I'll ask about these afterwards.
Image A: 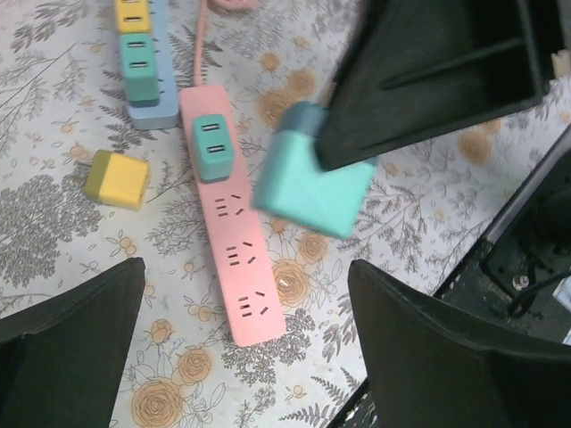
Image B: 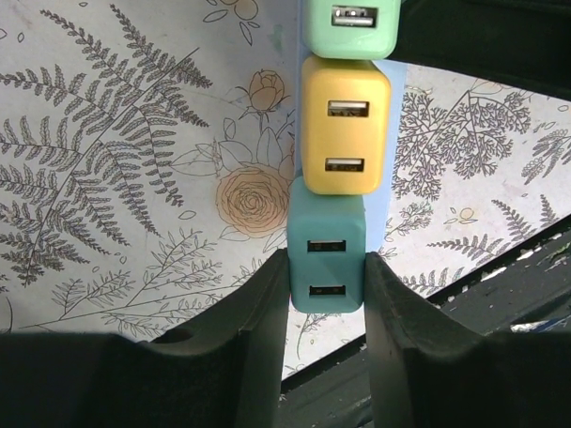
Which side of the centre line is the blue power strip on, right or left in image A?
left
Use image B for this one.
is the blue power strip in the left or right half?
right
